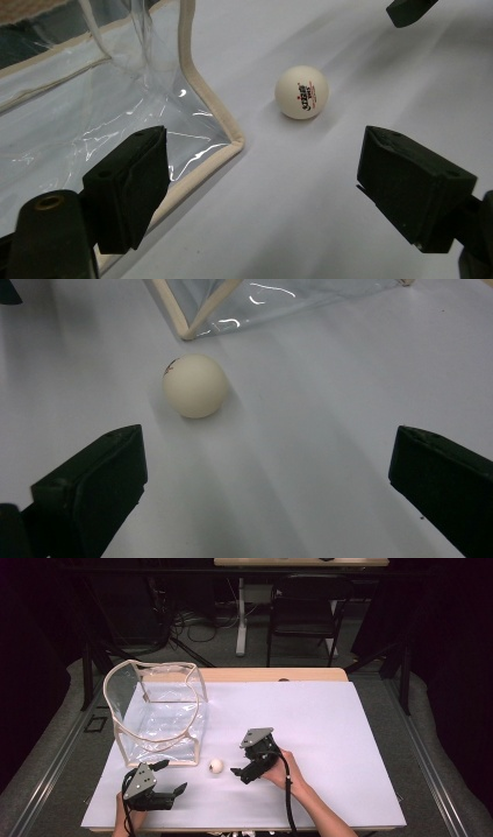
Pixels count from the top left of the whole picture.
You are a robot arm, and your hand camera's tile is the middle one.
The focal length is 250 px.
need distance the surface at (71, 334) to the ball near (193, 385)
Approximately 131 millimeters
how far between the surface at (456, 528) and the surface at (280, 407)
Approximately 120 millimeters
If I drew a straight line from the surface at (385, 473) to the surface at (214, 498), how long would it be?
Approximately 108 millimeters
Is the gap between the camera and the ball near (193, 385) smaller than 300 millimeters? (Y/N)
Y
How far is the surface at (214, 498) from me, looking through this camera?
Approximately 145 millimeters
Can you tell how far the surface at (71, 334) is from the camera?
Approximately 198 millimeters
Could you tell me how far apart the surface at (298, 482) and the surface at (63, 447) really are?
Approximately 145 millimeters
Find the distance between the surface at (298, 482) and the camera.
Approximately 153 millimeters
